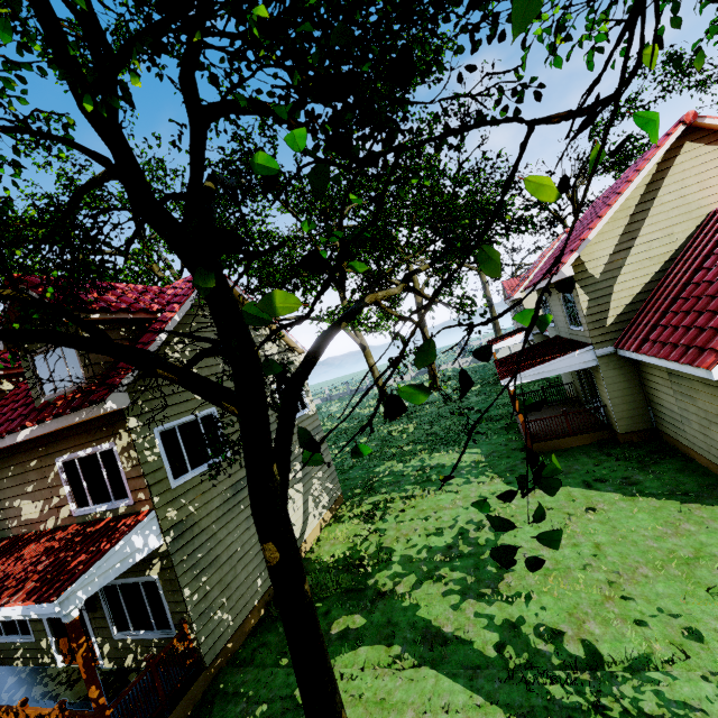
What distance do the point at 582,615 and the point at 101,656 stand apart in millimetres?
10662

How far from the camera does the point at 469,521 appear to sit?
34.9 feet

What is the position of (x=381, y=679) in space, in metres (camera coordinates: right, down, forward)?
(0.41, 5.74, 6.43)

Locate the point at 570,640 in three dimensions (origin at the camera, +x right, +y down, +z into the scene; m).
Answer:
(3.60, 4.79, 6.12)

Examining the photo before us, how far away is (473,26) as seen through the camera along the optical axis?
10.8 feet

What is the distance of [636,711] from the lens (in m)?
4.82

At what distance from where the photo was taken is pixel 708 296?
8.55m

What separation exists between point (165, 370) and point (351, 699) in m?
6.48

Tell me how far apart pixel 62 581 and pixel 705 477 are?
14272mm

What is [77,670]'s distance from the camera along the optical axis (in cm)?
874

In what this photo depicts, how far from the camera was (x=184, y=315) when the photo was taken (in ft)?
31.9

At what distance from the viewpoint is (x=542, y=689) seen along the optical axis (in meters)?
5.45

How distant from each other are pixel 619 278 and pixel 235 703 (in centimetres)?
1527

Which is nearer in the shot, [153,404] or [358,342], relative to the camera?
[153,404]

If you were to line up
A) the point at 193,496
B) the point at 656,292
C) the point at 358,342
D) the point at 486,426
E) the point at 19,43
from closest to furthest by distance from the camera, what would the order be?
the point at 19,43, the point at 193,496, the point at 656,292, the point at 486,426, the point at 358,342

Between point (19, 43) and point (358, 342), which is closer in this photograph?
point (19, 43)

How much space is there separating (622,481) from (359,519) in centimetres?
825

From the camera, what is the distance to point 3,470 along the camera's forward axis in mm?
8914

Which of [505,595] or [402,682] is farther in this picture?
[505,595]

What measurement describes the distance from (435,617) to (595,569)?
3.45 metres

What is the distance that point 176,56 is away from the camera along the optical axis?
6.10 metres

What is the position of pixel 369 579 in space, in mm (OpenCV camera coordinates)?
(279, 5766, 9391)

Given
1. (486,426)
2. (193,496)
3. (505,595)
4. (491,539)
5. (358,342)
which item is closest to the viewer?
(505,595)
